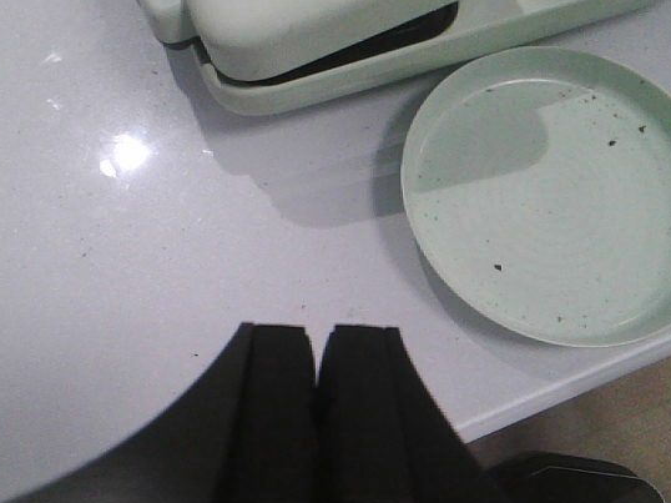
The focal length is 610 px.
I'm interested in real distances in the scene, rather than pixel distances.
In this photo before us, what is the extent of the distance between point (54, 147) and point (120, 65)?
2.65 inches

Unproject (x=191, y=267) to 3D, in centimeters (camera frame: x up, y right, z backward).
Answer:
(-0.9, -8.1, -34.3)

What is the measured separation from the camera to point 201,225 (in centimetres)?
35.2

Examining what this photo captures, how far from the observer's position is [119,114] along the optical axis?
371 mm

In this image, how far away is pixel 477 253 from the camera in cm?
35.0

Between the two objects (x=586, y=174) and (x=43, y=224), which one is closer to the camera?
(x=43, y=224)

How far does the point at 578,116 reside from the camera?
0.382 m

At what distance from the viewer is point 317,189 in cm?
36.3

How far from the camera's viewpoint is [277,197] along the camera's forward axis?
0.360 metres

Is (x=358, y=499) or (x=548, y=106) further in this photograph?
(x=548, y=106)

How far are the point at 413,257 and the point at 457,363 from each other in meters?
0.063

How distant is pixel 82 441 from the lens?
1.024 ft

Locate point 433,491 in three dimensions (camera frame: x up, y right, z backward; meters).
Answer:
(-0.028, 0.012, -0.074)

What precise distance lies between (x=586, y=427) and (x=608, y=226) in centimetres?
84.3

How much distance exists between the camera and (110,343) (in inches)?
12.90

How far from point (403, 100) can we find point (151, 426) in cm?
33.5

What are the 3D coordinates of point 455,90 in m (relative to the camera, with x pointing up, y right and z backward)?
(0.098, 0.073, -0.373)

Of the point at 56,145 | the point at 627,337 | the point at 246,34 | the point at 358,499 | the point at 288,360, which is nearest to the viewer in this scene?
the point at 358,499

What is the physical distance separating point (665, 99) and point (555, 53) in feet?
0.231

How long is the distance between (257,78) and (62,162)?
0.455 ft

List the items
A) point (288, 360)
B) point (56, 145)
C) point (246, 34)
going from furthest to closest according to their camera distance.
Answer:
point (56, 145) > point (246, 34) > point (288, 360)

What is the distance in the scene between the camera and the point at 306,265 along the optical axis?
0.348 meters
